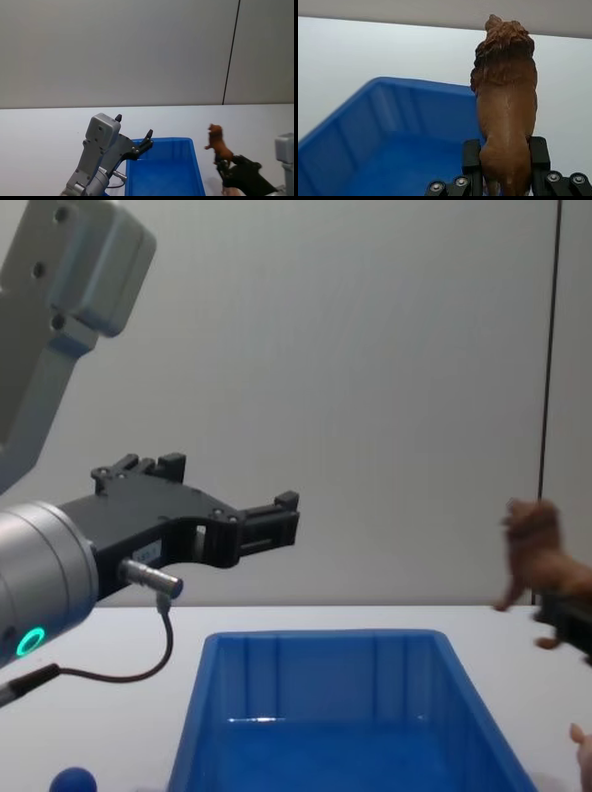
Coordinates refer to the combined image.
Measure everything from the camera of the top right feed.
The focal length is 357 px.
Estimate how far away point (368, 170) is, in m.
0.365
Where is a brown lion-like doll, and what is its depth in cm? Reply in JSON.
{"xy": [506, 85], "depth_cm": 16.9}
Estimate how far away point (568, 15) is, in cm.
55.2
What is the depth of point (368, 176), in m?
0.358
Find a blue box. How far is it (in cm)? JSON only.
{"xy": [343, 141], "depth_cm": 34.5}
